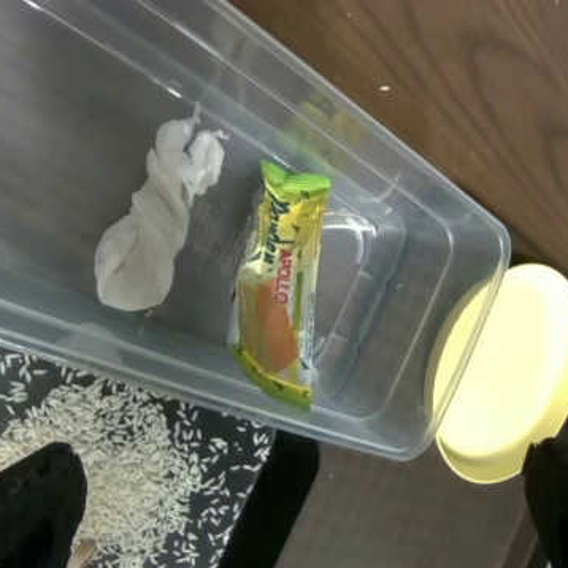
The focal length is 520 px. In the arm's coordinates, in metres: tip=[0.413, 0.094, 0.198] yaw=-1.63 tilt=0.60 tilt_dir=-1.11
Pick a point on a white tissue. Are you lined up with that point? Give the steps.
White tissue: pixel (140, 246)
Going straight down, the gripper lands at: (109, 301)
Gap right in the image ≈ 0.016 m
Gap up in the image ≈ 0.025 m
Image right, in the arm's axes = (cos(yaw), sin(yaw)) = (cos(-1.63), sin(-1.63)) = (-0.059, -0.998)
Image up, in the arm's axes = (-sin(yaw), cos(yaw)) = (0.998, -0.059)
Move = gap right × image right + gap up × image up = 0.016 × (-0.059, -0.998) + 0.025 × (0.998, -0.059) = (0.024, -0.017) m
Target = tip + move = (0.413, 0.094) + (0.024, -0.017) = (0.437, 0.077) m
Length of the move = √(0.024² + (-0.017)²) = 0.029 m
Lined up (within 0.02 m)? 0.029 ≥ 0.02, so no
